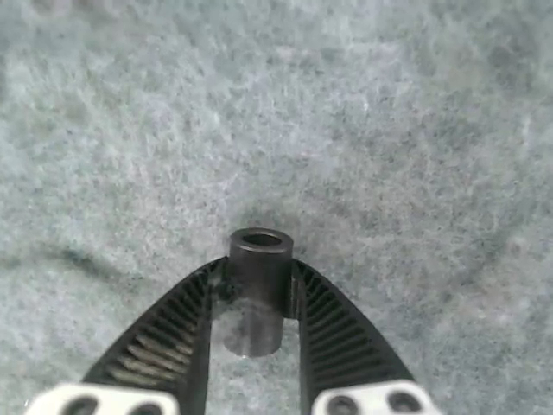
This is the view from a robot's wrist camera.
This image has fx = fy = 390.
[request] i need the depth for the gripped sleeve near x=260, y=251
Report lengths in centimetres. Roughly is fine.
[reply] 11 centimetres
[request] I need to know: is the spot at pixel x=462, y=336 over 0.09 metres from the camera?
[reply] yes
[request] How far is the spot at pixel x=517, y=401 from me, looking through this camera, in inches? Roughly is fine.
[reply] 6 inches
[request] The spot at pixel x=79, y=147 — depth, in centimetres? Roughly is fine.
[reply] 12 centimetres
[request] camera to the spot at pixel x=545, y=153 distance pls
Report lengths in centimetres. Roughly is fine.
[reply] 12 centimetres
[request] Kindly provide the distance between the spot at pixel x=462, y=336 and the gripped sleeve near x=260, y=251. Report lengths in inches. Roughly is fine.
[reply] 3 inches
